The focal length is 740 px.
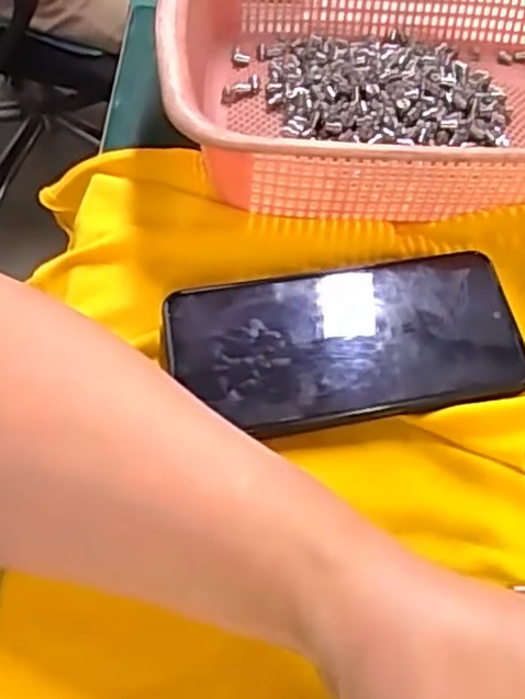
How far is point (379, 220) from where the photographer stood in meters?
0.39

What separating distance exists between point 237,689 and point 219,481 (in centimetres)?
8.3

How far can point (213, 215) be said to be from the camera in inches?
15.26

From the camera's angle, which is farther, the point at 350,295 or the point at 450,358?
the point at 350,295

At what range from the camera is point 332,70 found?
441 millimetres

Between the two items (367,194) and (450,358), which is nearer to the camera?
(450,358)

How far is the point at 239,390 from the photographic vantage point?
0.33 metres

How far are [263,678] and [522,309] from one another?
0.21 m

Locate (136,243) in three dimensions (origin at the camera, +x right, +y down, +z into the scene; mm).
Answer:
(-64, -55, 381)

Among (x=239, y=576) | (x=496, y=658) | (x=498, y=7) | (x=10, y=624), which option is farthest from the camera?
(x=498, y=7)

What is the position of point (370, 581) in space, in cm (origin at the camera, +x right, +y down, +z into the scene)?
(3.1, 6.4, 21.4)

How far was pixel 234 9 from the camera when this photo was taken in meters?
0.47

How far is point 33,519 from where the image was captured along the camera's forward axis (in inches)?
9.93

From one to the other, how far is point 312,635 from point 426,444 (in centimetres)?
12.9

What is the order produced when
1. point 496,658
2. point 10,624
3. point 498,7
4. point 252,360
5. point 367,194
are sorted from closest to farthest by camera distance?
point 496,658, point 10,624, point 252,360, point 367,194, point 498,7

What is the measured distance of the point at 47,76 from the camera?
1.08 metres

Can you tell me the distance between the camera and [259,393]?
1.081 ft

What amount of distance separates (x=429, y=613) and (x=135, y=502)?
0.310 feet

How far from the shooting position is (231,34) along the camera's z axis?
0.48m

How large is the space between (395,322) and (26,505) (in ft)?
0.58

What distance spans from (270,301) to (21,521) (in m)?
0.15

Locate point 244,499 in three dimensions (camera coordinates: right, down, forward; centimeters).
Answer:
(-0.5, 4.5, 23.5)
